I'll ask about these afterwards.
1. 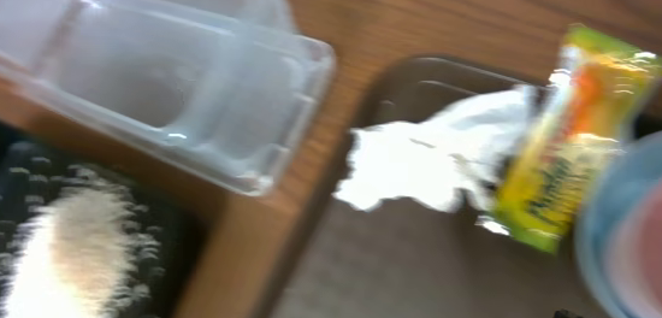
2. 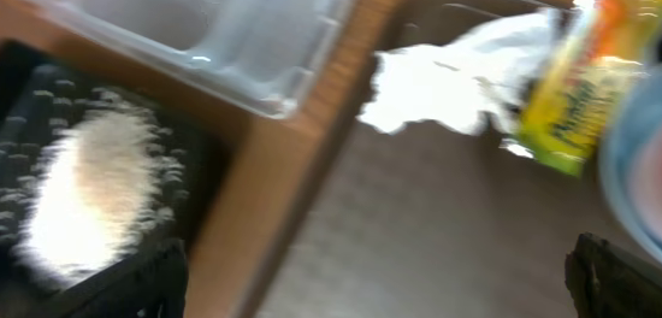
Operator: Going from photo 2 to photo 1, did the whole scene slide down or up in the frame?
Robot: Down
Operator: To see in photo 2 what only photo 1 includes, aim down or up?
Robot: Up
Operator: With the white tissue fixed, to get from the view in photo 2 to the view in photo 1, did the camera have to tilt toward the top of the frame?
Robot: Yes
